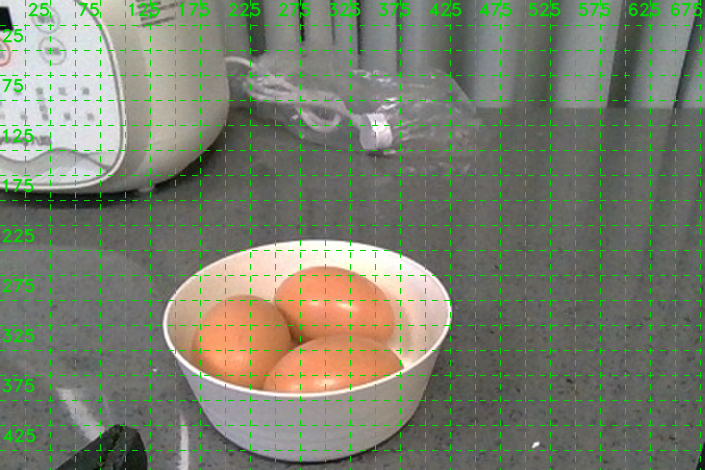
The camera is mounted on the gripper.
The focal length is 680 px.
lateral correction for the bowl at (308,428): left by 2.5 centimeters
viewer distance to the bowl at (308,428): 24.7 centimeters
